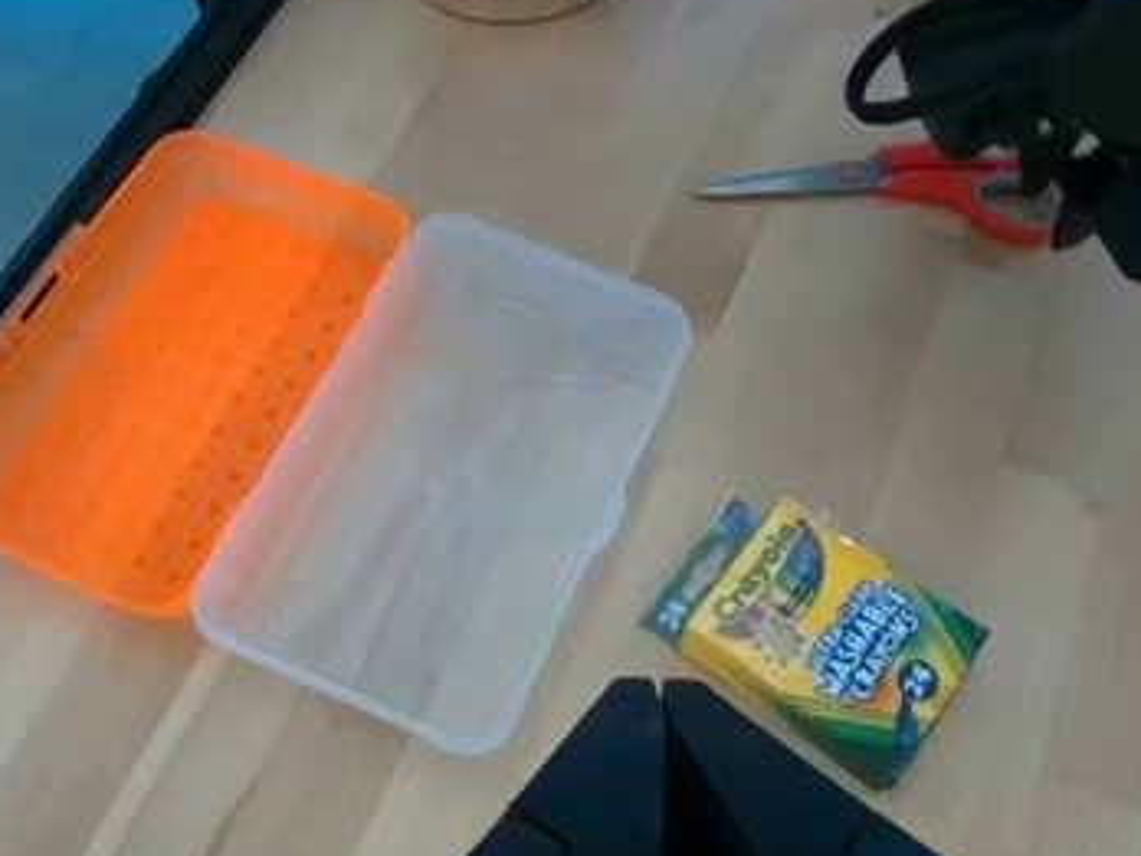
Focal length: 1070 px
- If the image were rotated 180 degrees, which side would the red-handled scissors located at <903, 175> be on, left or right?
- Left.
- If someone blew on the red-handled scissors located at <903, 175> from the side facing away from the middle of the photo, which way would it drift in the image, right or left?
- Left.
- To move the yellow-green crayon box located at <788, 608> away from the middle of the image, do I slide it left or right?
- Right.
